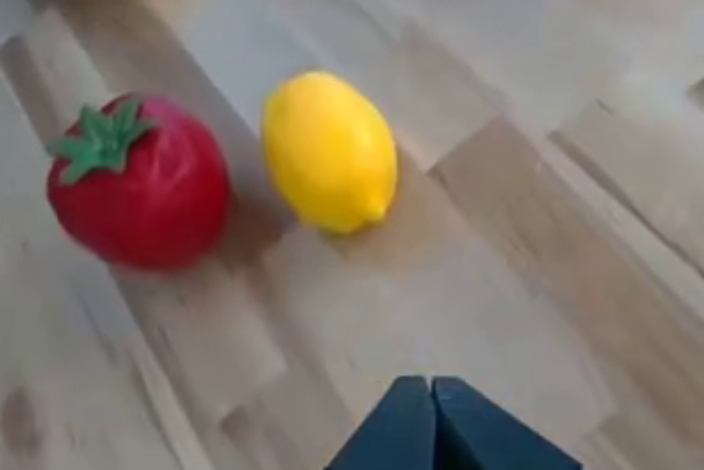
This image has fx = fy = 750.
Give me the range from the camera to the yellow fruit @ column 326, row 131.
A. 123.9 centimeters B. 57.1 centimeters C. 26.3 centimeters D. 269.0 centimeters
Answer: C
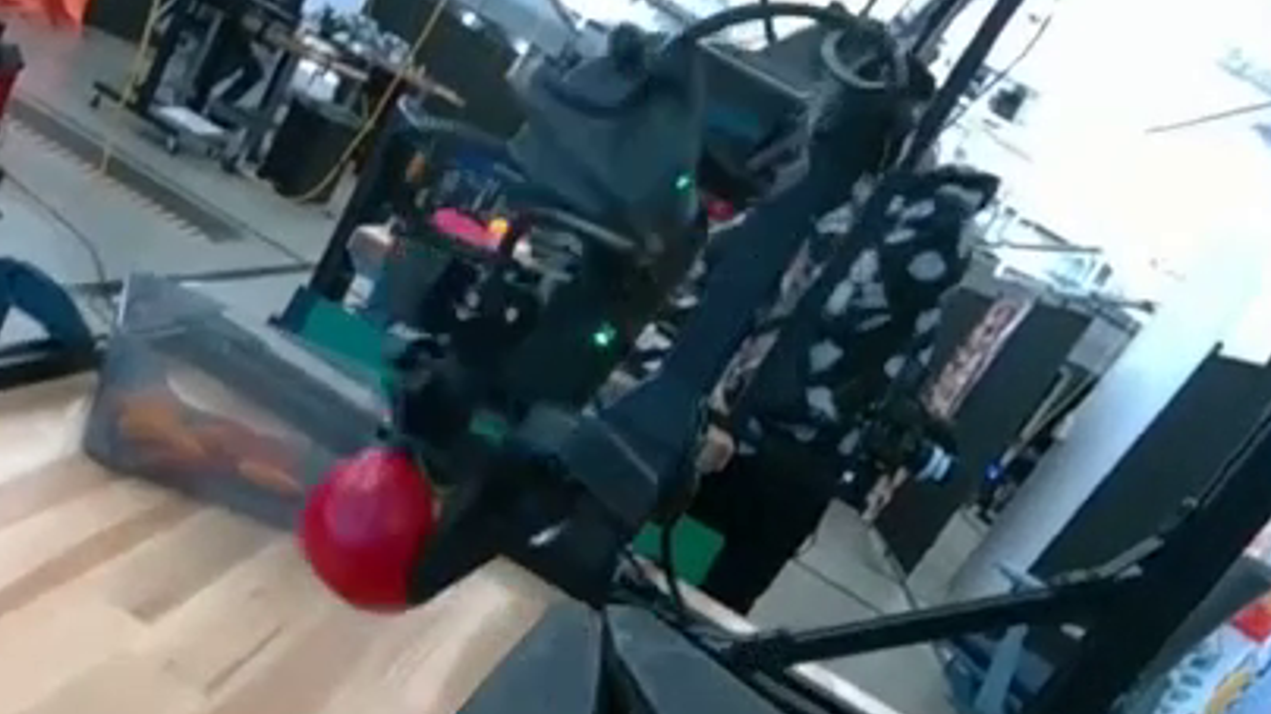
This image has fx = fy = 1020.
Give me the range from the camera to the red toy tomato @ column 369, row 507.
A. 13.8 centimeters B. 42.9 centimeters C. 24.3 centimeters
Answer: B
